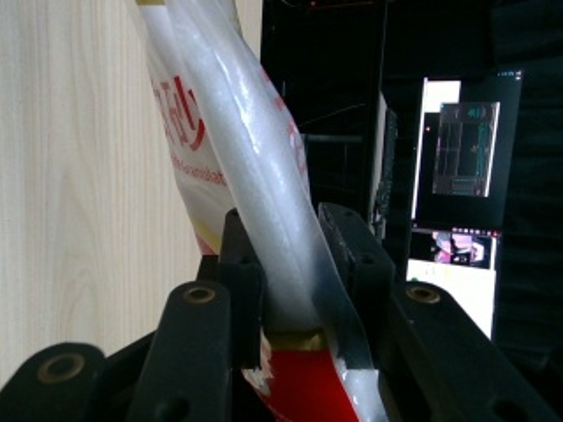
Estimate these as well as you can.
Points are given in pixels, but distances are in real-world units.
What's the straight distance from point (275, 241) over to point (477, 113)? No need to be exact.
160 cm
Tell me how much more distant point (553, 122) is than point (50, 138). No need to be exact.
146 cm
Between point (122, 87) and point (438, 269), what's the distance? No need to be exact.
154 cm
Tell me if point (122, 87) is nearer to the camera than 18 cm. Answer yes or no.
No
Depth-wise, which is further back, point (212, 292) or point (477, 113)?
Point (477, 113)
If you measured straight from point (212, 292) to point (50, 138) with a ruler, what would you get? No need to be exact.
23 cm
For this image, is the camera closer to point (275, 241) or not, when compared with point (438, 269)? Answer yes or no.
Yes
